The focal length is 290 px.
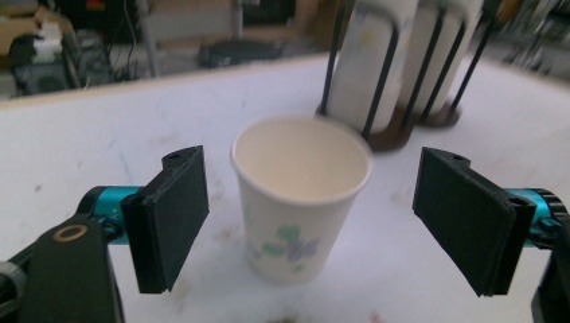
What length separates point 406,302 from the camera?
17.4 centimetres

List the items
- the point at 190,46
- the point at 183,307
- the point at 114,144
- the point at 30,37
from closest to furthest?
the point at 183,307 → the point at 114,144 → the point at 30,37 → the point at 190,46

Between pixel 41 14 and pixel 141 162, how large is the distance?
1.582 metres

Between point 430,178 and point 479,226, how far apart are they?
2.6 centimetres

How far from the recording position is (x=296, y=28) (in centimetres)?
282.6

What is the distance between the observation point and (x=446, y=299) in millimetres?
178

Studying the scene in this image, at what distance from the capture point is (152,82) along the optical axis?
1.267 feet

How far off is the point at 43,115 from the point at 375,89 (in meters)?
0.337

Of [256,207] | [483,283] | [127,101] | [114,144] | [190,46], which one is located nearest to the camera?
[483,283]

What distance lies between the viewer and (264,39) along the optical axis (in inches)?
107.22

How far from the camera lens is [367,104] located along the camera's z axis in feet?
0.945

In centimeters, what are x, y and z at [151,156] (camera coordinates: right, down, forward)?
(-12.2, -0.4, 26.4)

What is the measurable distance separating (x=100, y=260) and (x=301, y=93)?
1.203ft

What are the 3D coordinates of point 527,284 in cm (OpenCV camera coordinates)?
(15.9, 8.1, 19.1)

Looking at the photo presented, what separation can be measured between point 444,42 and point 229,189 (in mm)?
268

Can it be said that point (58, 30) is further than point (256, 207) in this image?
Yes

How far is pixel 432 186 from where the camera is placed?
0.313 ft

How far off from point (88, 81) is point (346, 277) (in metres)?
1.572

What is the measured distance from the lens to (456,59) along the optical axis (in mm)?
323

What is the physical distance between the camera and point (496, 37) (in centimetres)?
364.5

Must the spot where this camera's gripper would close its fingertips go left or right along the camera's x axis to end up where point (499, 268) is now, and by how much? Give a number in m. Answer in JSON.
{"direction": "right", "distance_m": 0.041}

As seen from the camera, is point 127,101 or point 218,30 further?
point 218,30

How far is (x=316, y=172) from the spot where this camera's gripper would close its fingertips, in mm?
63

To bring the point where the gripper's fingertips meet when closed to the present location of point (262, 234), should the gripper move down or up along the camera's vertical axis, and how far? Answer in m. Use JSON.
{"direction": "down", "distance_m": 0.030}

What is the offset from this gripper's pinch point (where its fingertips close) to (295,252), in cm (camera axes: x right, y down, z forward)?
(-0.4, 4.0, 3.7)

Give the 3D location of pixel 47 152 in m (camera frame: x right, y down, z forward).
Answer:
(-0.210, -0.008, 0.256)

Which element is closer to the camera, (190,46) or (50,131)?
(50,131)
